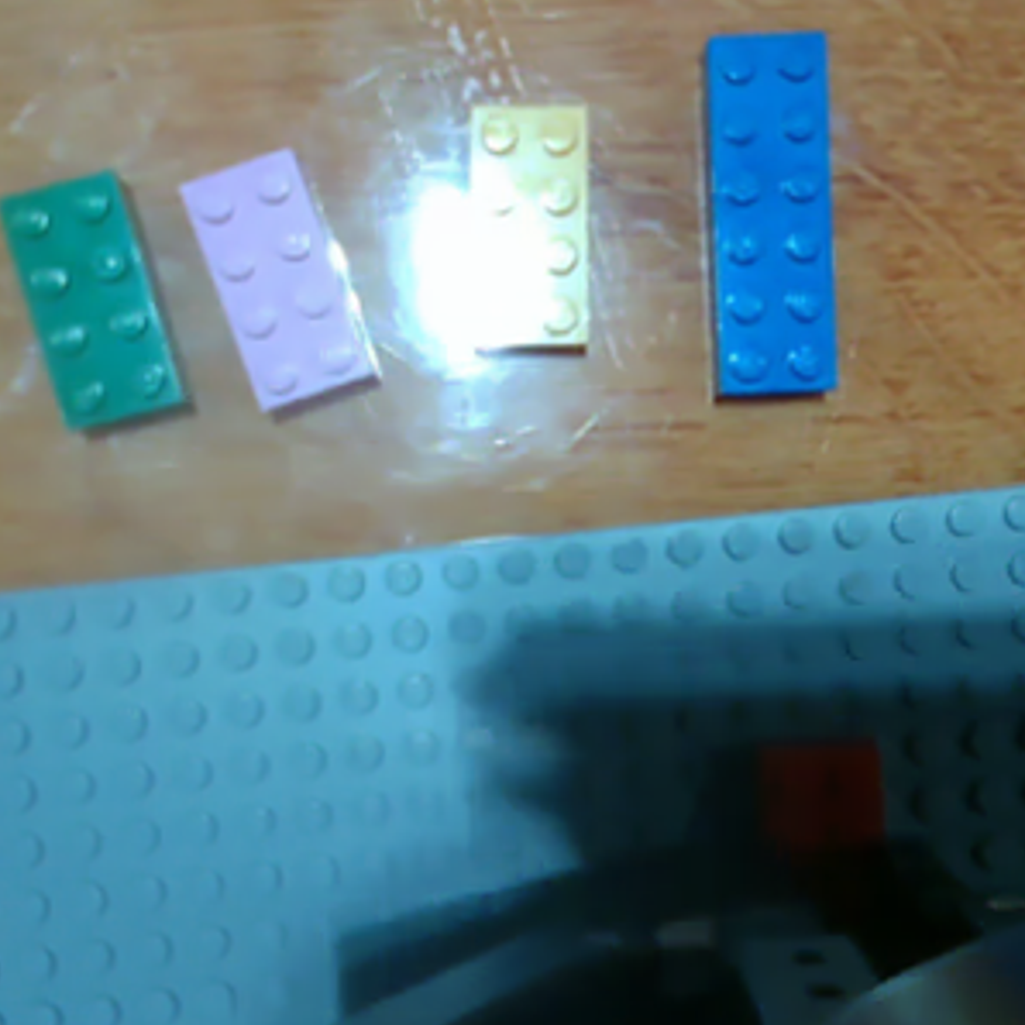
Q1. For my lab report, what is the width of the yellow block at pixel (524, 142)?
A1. 1.4 cm

